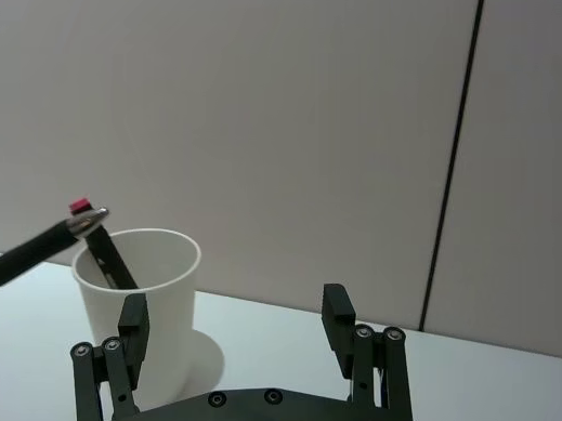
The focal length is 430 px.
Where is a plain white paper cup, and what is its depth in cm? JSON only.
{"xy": [161, 257], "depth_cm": 33.9}
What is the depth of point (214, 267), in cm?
44.3
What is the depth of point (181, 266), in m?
0.331
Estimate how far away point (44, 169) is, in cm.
47.2
